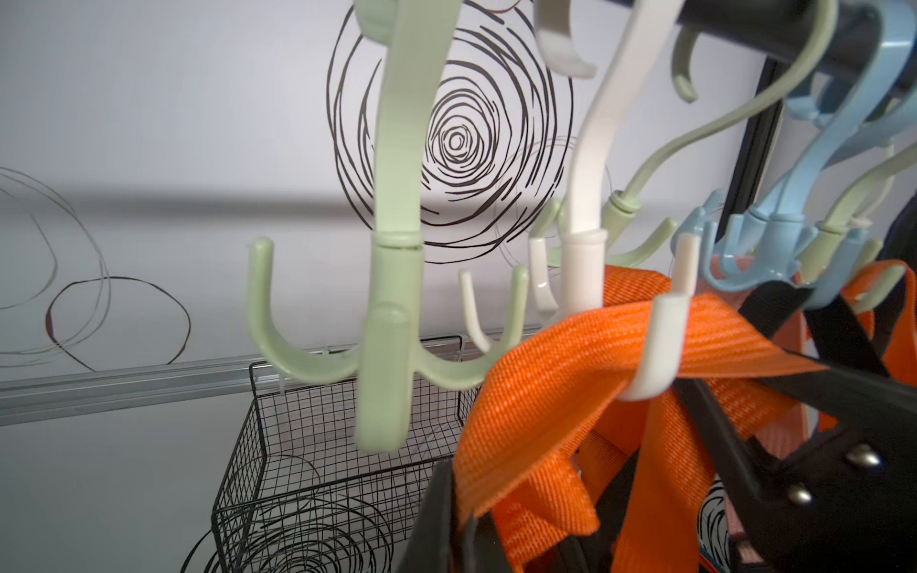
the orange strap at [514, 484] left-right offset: 0.014 meters to the right
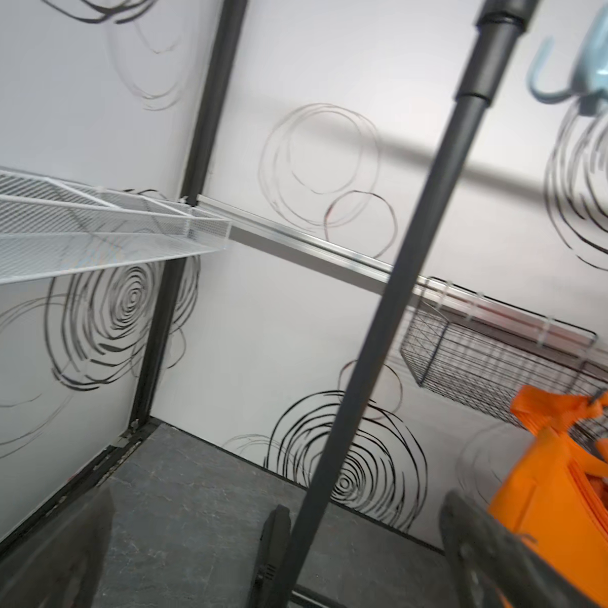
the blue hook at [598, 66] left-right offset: 0.204 meters to the right
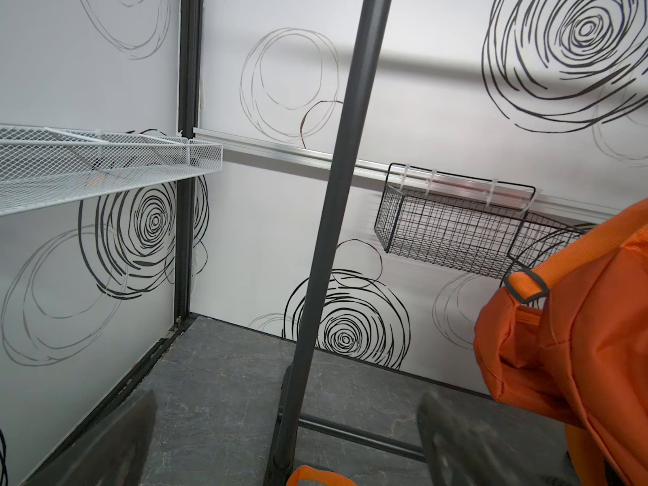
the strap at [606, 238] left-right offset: 0.329 meters to the right
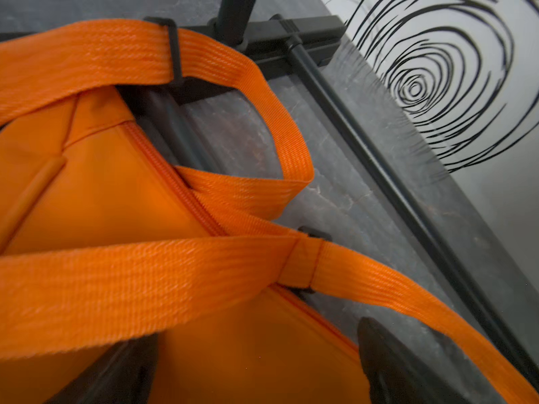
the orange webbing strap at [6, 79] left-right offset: 0.105 meters to the left
